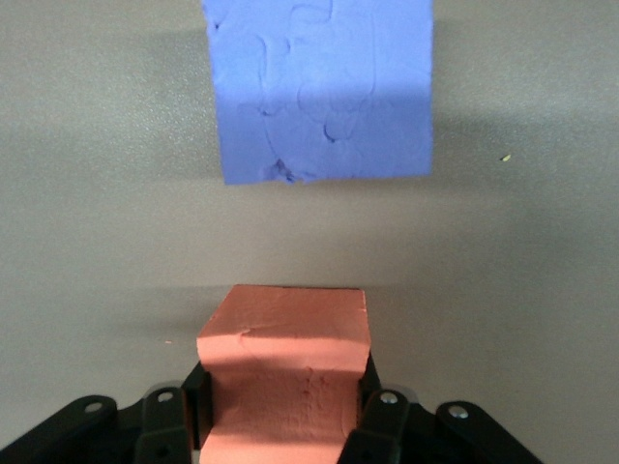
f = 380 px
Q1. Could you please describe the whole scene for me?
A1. A black gripper at the bottom of the view holds a salmon-orange block with a slightly dented surface. A blue block with creases and nicks sits at the top, partly cut off by the edge of the photo. The surface behind them is plain grey, with soft shadows and a few tiny specks.

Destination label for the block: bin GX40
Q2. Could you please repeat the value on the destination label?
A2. GX40

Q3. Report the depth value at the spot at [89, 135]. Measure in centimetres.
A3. 16.1 cm

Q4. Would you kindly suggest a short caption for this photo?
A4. Gripper holding an orange block near a blue one

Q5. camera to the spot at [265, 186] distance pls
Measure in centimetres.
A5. 16.8 cm

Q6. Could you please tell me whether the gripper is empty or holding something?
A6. The gripper is holding something between its two fingers.

